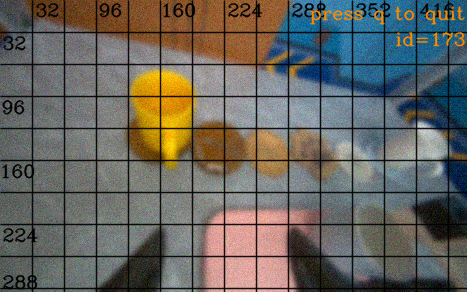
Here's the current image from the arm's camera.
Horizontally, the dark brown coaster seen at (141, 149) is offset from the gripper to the left.
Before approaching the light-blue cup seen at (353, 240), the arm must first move 0.154 m to the right and 0.099 m down.
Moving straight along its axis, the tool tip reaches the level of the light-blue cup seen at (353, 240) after 0.065 m.
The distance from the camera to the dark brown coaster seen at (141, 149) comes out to 0.275 m.
